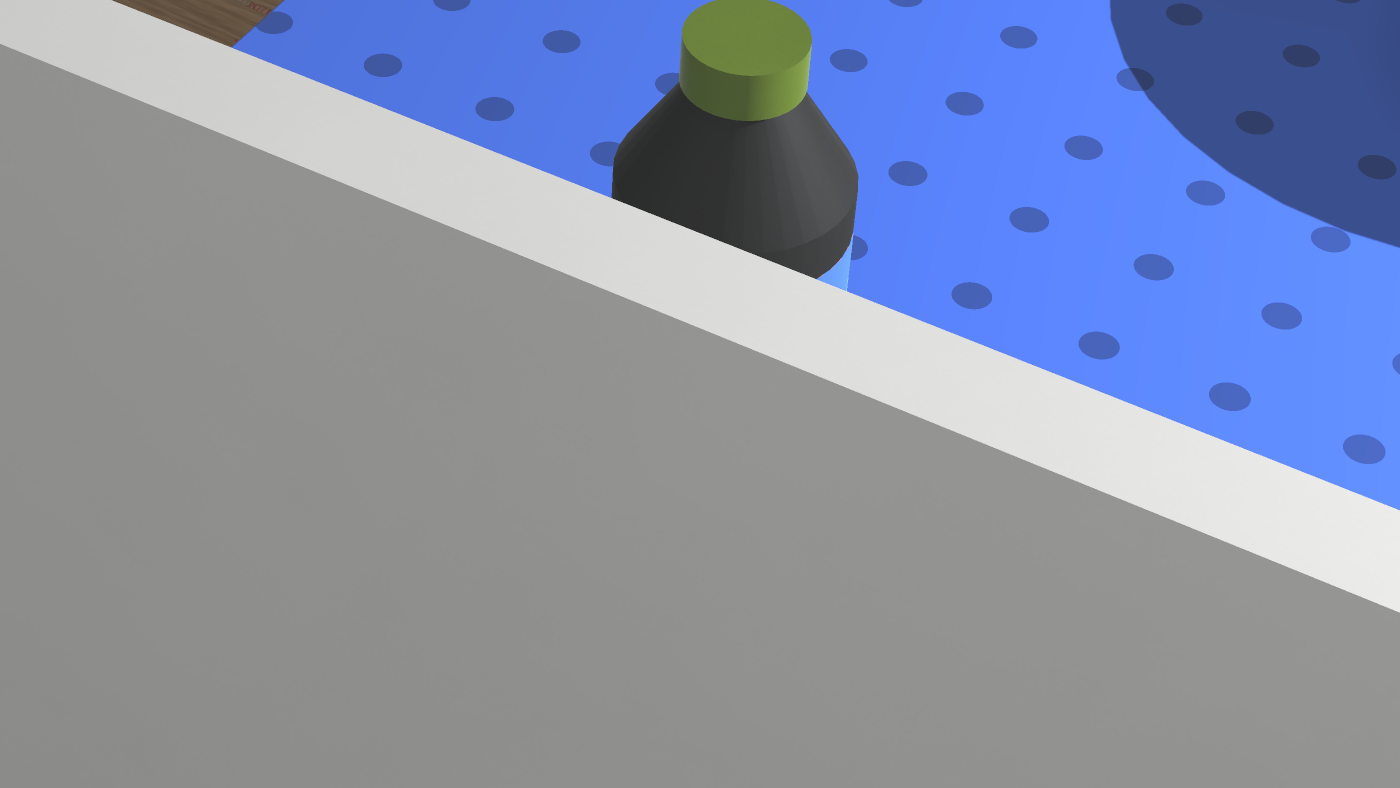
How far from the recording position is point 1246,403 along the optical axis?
87.7cm

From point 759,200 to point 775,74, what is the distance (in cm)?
3.1

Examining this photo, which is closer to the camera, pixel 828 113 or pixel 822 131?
pixel 822 131

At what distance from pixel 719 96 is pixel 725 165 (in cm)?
1.7

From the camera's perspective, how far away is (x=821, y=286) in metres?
0.523

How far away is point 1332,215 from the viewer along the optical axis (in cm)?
93.6

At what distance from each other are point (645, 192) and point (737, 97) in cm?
3.5

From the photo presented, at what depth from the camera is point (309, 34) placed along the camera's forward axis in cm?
97.1

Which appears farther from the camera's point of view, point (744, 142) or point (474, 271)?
point (744, 142)

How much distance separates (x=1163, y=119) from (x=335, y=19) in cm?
24.4

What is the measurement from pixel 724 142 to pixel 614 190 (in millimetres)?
36

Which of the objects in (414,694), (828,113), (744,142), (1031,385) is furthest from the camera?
(828,113)

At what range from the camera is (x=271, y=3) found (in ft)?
7.199

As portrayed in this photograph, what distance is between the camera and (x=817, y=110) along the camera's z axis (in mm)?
779

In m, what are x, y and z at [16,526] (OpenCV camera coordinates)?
(-0.132, 0.026, 0.642)

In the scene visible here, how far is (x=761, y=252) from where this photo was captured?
2.517ft

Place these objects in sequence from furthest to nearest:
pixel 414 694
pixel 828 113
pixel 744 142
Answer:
pixel 828 113 > pixel 744 142 > pixel 414 694

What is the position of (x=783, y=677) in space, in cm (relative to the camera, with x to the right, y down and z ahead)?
(1.4, 4.7, 55.5)

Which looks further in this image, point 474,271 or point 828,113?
point 828,113

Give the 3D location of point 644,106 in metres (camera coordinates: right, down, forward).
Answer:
(-0.016, -0.083, 0.955)

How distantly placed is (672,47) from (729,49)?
22.2 centimetres

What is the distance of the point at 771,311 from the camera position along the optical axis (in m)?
0.518

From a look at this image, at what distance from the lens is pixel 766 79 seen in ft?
2.463
